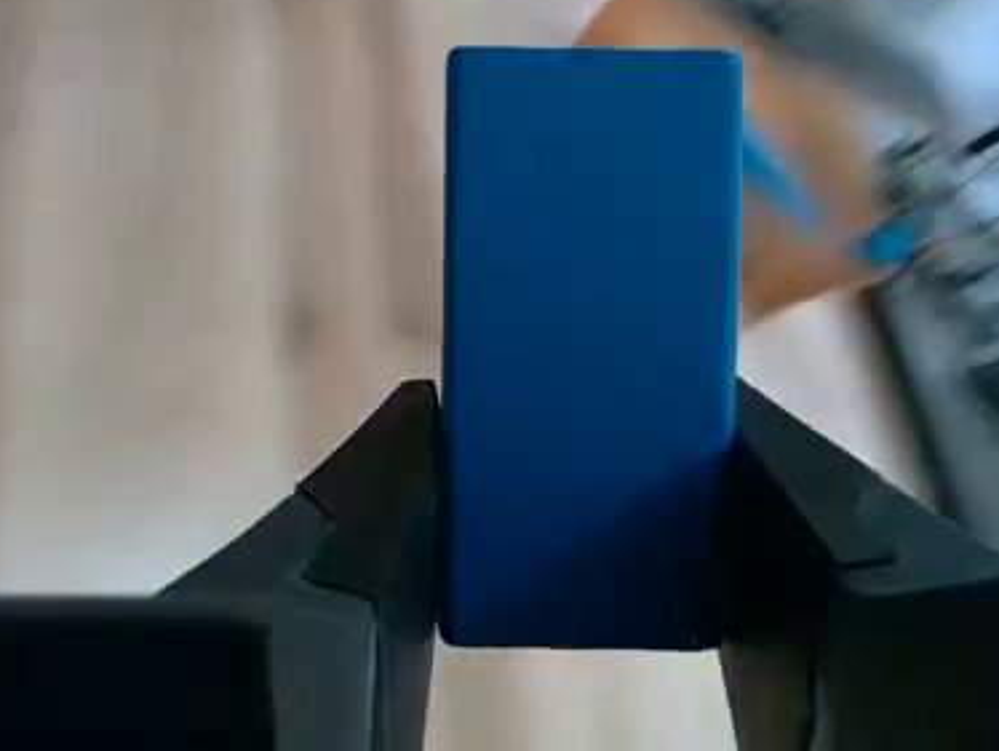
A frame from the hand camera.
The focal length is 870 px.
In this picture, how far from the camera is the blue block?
about 8.8 centimeters
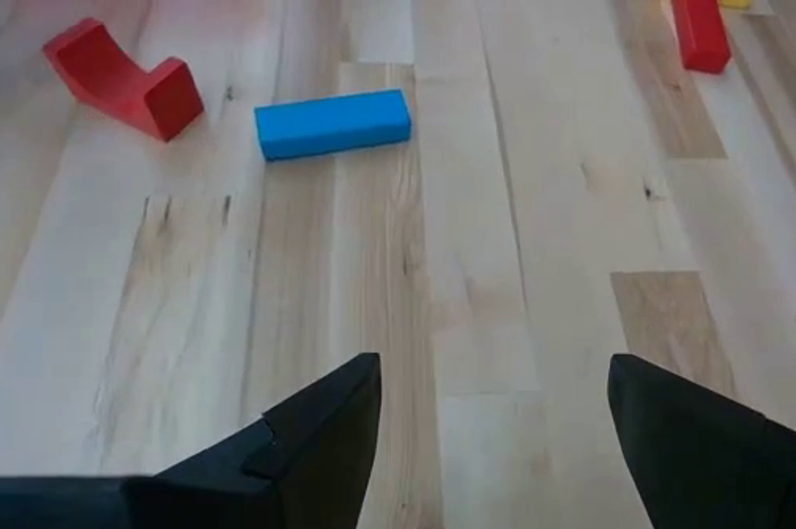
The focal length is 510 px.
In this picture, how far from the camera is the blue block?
about 25.4 centimeters
